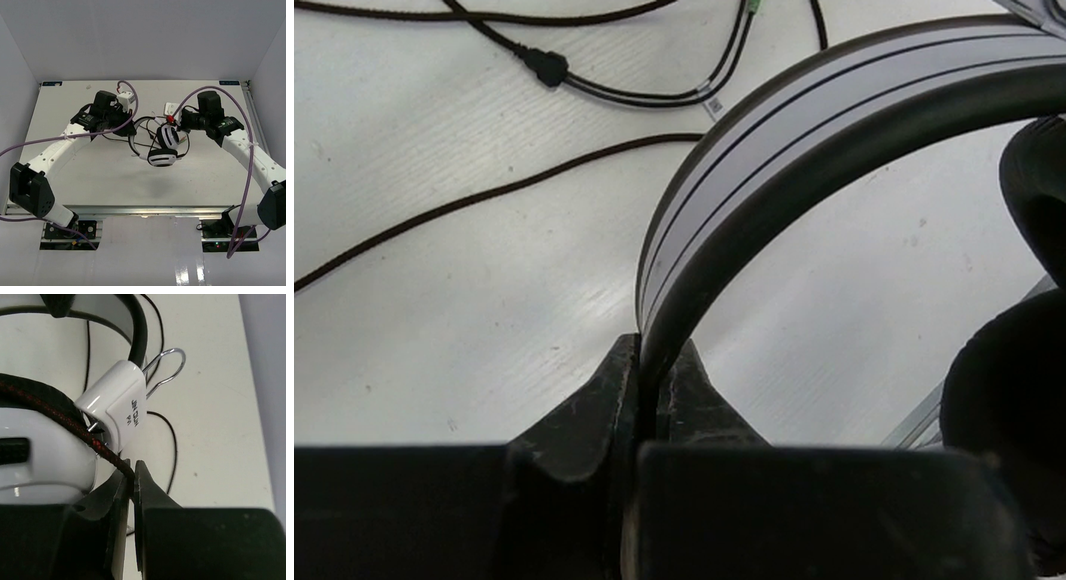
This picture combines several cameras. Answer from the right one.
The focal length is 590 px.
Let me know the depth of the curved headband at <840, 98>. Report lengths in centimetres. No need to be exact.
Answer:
11 cm
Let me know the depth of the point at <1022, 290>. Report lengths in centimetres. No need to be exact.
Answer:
45 cm
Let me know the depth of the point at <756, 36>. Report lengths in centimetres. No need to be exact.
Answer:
35 cm
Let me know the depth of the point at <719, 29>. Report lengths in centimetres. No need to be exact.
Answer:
34 cm
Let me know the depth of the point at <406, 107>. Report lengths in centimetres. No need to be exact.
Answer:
29 cm
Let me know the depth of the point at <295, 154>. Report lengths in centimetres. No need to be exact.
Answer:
27 cm
